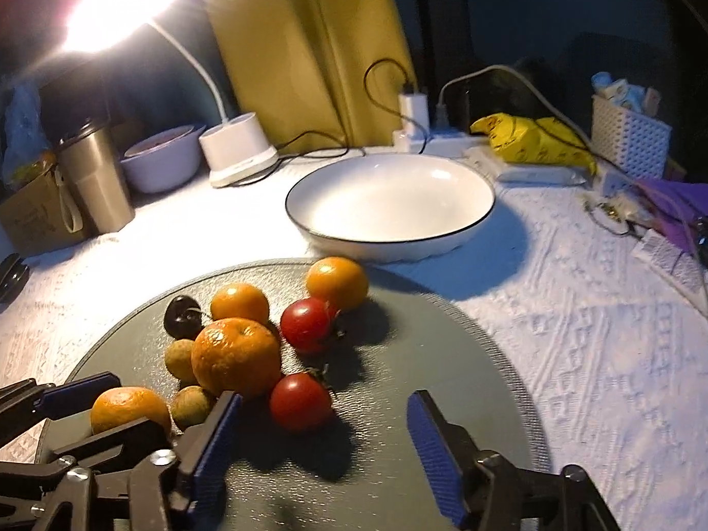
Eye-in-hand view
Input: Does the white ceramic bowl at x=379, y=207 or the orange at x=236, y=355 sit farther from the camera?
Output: the white ceramic bowl
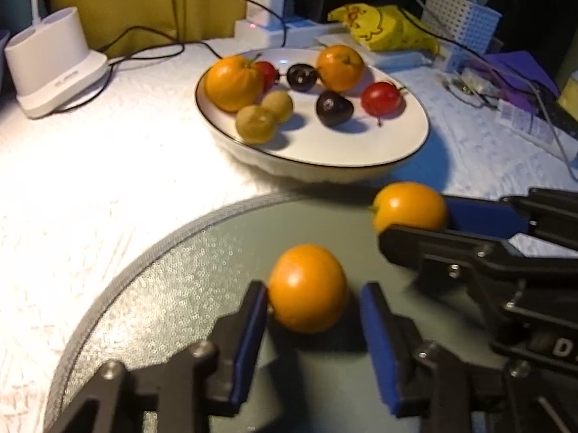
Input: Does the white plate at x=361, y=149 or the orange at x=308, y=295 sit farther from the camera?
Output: the white plate
